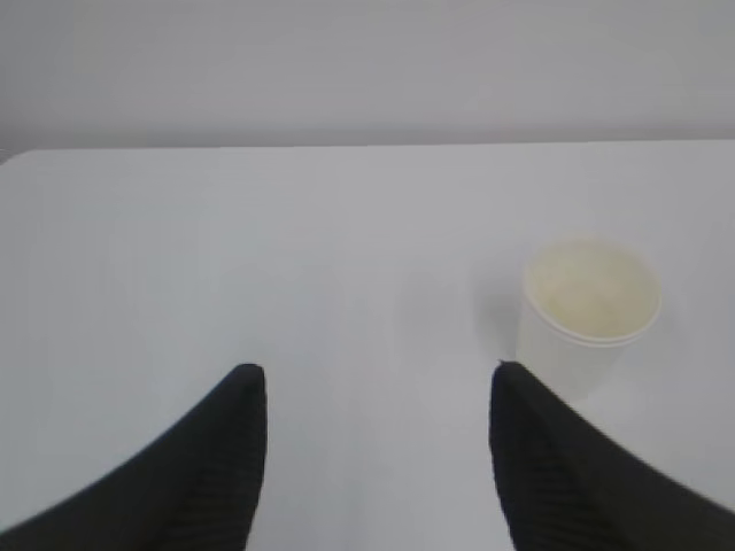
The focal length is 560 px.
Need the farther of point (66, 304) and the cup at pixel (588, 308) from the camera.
Point (66, 304) sits farther back.

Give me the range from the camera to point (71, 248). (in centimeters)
Roughly 44.8 centimeters from the viewpoint.

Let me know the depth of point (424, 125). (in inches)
Close to 20.9 inches.

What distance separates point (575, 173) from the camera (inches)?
Roughly 19.3 inches.

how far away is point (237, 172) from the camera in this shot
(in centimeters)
That's 50.5 centimeters.

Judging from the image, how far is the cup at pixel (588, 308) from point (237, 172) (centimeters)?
It's about 32.0 centimeters.

